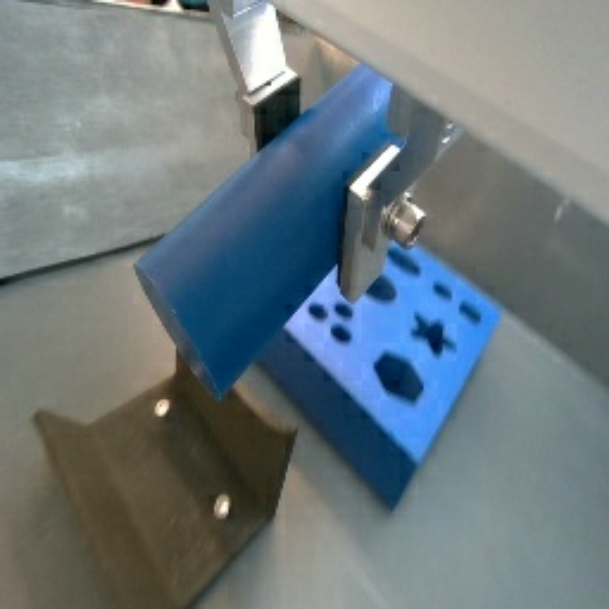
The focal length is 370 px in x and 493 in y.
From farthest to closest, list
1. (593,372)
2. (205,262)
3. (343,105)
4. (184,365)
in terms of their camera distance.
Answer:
(593,372), (184,365), (343,105), (205,262)

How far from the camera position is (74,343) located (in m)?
0.312

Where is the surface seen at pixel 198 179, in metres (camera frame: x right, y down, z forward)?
(-0.125, -0.118, 0.466)

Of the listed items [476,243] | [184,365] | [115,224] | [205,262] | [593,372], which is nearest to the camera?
[205,262]

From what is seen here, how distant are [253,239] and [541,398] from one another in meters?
0.430

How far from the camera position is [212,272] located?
0.361 ft

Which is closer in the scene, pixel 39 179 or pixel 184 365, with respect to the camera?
pixel 184 365

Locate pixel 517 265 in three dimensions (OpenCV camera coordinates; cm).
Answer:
(30.1, -4.0, 50.5)

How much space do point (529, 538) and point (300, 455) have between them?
0.631 ft

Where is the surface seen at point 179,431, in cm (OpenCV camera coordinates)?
(-8.8, 7.1, 27.6)

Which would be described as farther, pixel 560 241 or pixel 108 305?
pixel 560 241

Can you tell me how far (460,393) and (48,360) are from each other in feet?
1.261

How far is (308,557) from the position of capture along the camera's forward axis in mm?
249

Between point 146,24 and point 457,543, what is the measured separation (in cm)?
52.6

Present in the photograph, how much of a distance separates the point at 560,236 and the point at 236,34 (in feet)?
1.630

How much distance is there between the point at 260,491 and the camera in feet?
0.828

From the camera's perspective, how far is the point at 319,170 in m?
0.125

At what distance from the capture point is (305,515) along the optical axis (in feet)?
0.878

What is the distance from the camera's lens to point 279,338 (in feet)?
1.047

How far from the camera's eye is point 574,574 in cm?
28.8

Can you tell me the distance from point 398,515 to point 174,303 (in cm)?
24.4

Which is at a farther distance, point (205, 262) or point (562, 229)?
point (562, 229)

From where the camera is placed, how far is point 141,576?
7.94 inches
